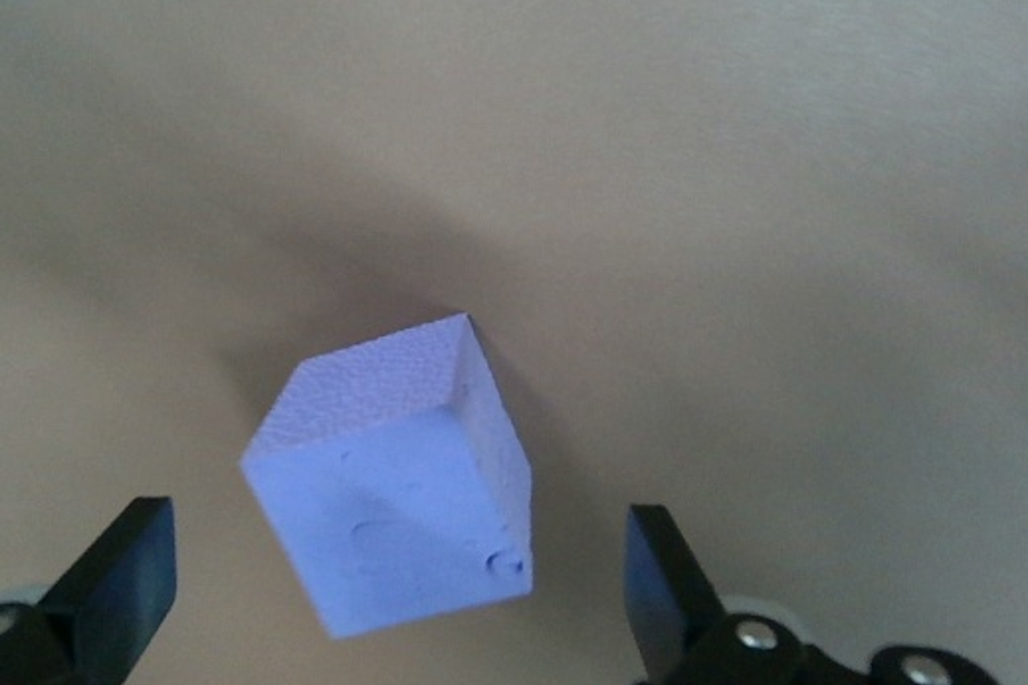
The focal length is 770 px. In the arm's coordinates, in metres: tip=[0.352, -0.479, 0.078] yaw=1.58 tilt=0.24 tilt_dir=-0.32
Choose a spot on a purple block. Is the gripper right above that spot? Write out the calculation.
Purple block: at (395, 489)
Where the gripper would land: (416, 468)
Gap right in the picture ~ -0.006 m
Gap up in the picture ~ -0.007 m
Picture right, in the arm's axes = (cos(yaw), sin(yaw)) = (cos(1.58), sin(1.58)) = (-0.009, 1.000)
Picture up, in the arm's axes = (-sin(yaw), cos(yaw)) = (-1.000, -0.009)
Move = gap right * picture right + gap up * picture up = -0.006 * (-0.009, 1.000) + (-0.007) * (-1.000, -0.009) = (0.007, -0.006) m
Target = tip + move = (0.352, -0.479) + (0.007, -0.006) = (0.359, -0.485) m
Distance to move = sqrt(0.007**2 + (-0.006)**2) = 0.009 m
Lined up (within 0.02 m)? 0.009 < 0.02, so yes
